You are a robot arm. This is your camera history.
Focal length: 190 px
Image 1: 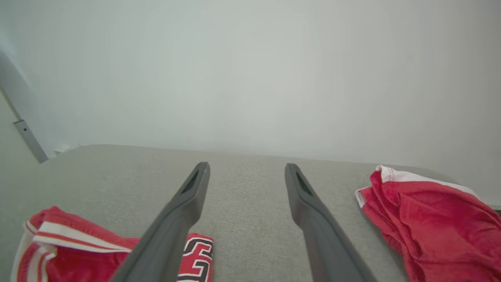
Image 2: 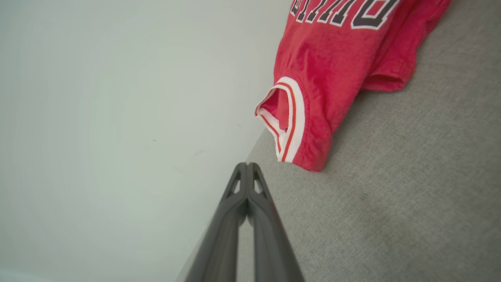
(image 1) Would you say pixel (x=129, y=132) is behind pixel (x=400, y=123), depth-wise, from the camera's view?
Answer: yes
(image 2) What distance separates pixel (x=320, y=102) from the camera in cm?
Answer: ~17.0 centimetres
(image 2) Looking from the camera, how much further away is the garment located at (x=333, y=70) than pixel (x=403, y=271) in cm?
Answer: ~4.7 centimetres
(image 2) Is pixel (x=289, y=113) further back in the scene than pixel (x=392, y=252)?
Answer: yes
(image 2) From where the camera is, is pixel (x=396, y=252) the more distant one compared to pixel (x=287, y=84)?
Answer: no
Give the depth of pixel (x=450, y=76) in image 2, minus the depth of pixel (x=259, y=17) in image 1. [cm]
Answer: -39.0 centimetres
